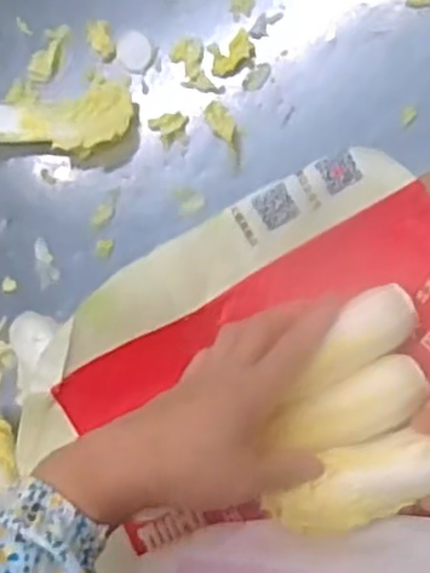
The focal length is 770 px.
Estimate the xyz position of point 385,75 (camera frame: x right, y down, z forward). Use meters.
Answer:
(0.115, -0.139, 0.526)

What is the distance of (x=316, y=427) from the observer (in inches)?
16.70

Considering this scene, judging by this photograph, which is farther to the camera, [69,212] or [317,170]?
[69,212]

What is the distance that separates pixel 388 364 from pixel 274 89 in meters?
0.219

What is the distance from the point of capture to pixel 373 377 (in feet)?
1.403

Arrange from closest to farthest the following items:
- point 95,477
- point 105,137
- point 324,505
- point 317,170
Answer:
point 95,477 → point 324,505 → point 317,170 → point 105,137

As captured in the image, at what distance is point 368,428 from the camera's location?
424 millimetres

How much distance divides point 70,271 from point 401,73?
0.845 ft

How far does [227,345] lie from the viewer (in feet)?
1.415

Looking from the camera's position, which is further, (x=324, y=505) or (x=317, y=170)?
(x=317, y=170)

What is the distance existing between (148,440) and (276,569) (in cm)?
12.2

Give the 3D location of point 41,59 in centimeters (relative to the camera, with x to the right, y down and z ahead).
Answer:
(-12.0, -15.7, 59.3)

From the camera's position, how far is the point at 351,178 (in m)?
0.483

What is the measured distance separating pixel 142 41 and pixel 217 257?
180 millimetres

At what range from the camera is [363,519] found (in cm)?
41.0

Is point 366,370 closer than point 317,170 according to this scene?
Yes

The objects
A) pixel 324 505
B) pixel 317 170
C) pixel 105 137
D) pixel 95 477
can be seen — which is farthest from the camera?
pixel 105 137

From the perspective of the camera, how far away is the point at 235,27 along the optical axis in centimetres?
56.3

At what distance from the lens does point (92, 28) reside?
1.914 ft

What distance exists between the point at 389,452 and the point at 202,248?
0.556ft

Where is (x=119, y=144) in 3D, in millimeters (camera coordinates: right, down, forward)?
(-64, -95, 562)

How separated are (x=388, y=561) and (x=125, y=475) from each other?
16.1cm

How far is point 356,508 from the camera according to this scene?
40.9cm
